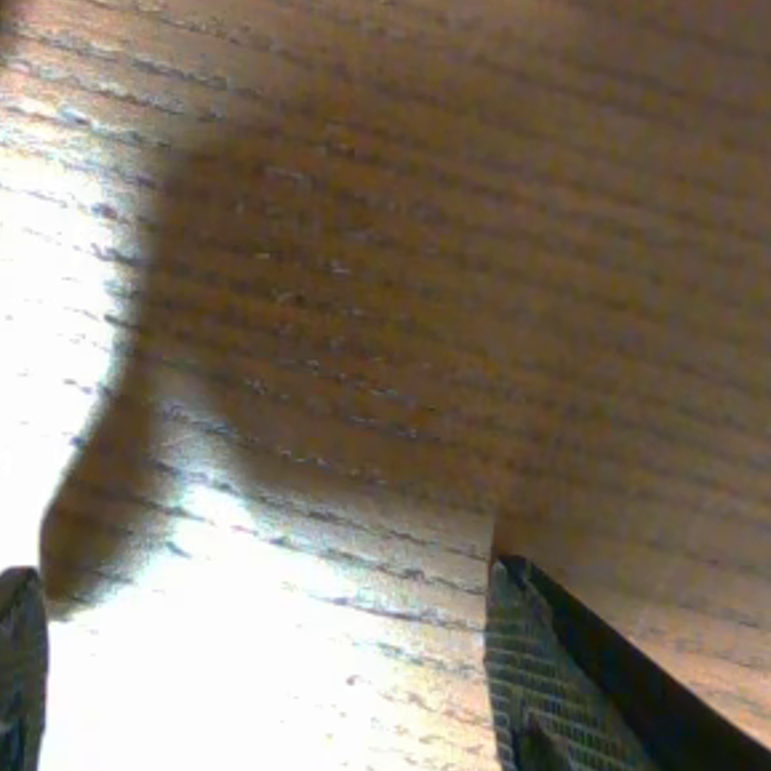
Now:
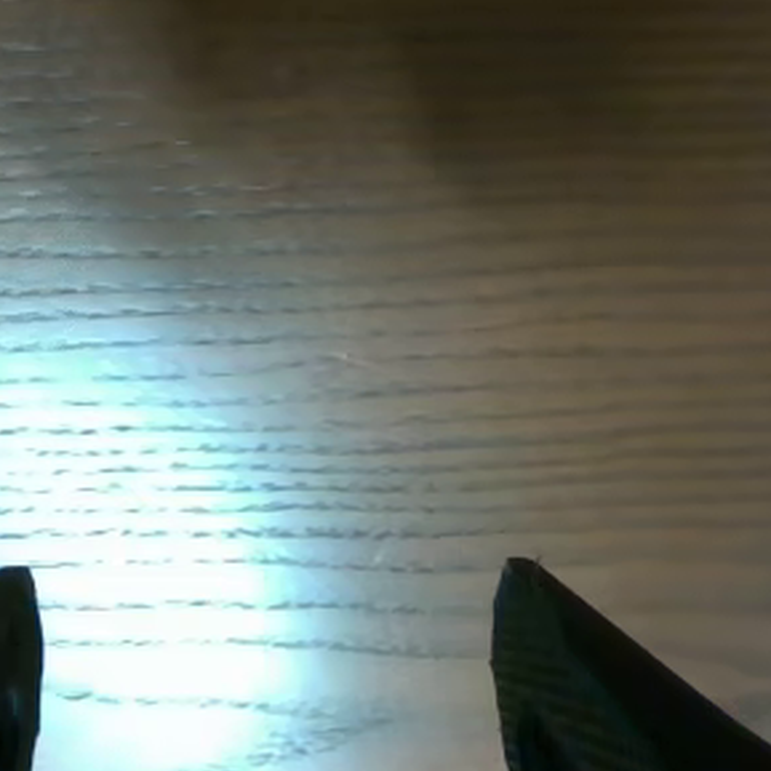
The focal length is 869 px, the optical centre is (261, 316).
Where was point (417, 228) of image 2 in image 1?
out of view
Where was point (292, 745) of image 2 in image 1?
out of view
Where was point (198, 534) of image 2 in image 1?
out of view
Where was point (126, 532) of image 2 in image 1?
out of view
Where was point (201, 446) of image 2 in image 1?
out of view
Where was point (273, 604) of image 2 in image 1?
out of view
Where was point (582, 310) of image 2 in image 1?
out of view
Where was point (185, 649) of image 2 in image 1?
out of view
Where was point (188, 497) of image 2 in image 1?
out of view
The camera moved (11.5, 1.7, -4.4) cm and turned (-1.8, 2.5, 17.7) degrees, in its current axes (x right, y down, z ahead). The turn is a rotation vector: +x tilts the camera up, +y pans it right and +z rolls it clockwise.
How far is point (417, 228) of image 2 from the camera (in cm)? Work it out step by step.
Match in image 1: out of view, so can't triangulate
Estimated depth ≈ 14.2 cm
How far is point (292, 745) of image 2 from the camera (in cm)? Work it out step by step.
Match in image 1: out of view, so can't triangulate
Estimated depth ≈ 17.4 cm
